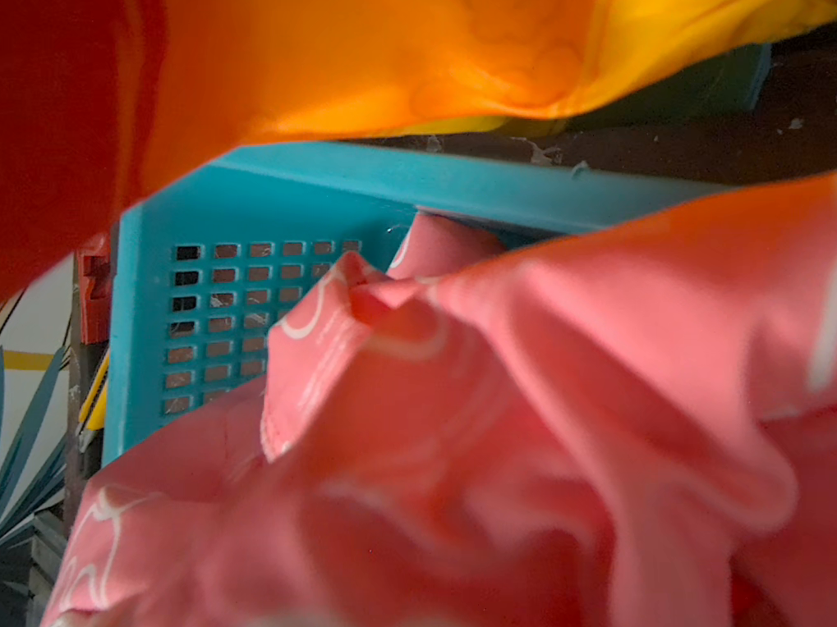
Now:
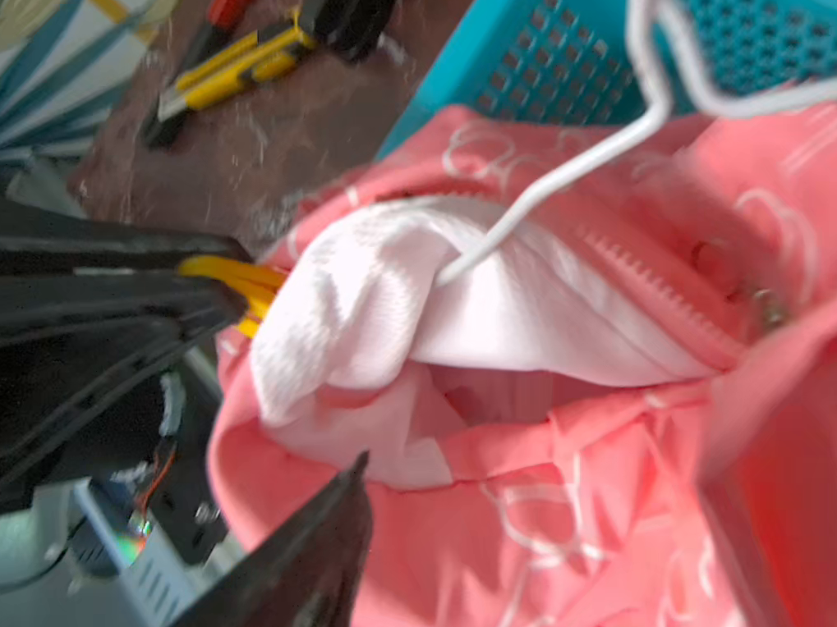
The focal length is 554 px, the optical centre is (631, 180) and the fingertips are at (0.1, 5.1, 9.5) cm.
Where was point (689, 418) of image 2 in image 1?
out of view
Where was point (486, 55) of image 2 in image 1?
[143, 339]
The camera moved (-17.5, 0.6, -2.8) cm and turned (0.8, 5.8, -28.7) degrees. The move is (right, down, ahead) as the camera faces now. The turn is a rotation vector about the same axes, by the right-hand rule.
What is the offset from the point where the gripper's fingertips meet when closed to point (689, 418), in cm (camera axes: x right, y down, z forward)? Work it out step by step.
Same point in image 1: out of view, so can't triangulate
Depth by eye ~ 15.4 cm
Right of the camera ~ 1.6 cm
Down from the camera ~ 6.2 cm
From the fingertips = (right, down, depth) - fingertips = (1.6, 6.2, 15.4) - (0.1, 5.1, 9.5) = (1.5, 1.1, 5.9) cm
Between the fingers? no
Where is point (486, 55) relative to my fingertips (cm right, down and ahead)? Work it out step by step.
Same point in image 1: (143, 339)
Lens distortion: small
Corrected for the turn = (143, 339) rotated by (-0.8, -5.8, 28.7) degrees = (13, 68)
Shift in x = 13 - 486 = -473 px
Pixels from centre = 13 - 631 = -618 px
Depth = (focal length * move right - pixels from centre * move ahead) / shift = (554 * (-17.5) - (-618) * (-2.8)) / (-473) = (-9695 - 1730.4) / (-473) = -11425.4 / (-473) = 24.2 cm
Right of the camera ~ -6.3 cm
Down from the camera ~ -5.1 cm
From the fingertips = (right, down, depth) - fingertips = (-6.3, -5.1, 24.2) - (0.1, 5.1, 9.5) = (-6.4, -10.2, 14.7) cm
Between the fingers? no
